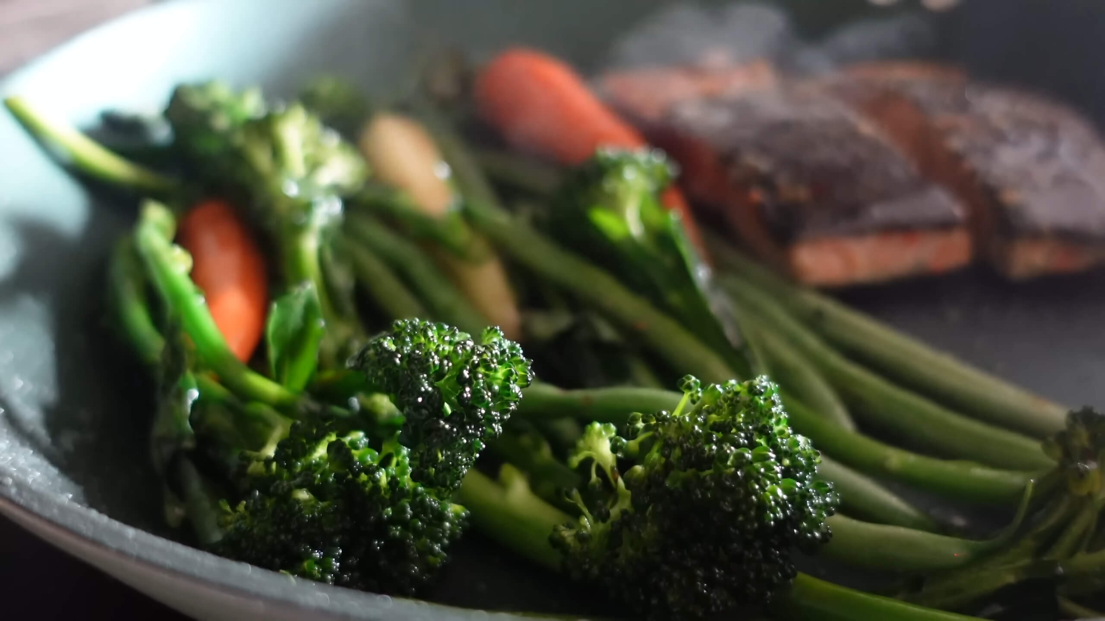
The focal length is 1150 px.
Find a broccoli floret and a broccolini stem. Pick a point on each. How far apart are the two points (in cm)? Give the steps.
Broccoli floret: pixel (352, 463), depth ~ 16.1 cm
Broccolini stem: pixel (537, 524), depth ~ 17.5 cm
Offset in the image plane ~ 2.8 cm
Depth offset = 17.5 - 16.1 = 1.4 cm
Total distance = sqrt(offset in the image plane**2 + depth offset**2) = sqrt(2.8**2 + 1.4**2) = 3.1 cm
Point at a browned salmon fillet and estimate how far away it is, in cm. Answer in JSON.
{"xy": [811, 185], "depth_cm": 25.9}
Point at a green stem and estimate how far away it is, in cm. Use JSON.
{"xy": [808, 427], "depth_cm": 19.2}
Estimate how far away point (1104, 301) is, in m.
0.251
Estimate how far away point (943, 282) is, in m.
0.260
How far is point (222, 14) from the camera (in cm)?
26.1
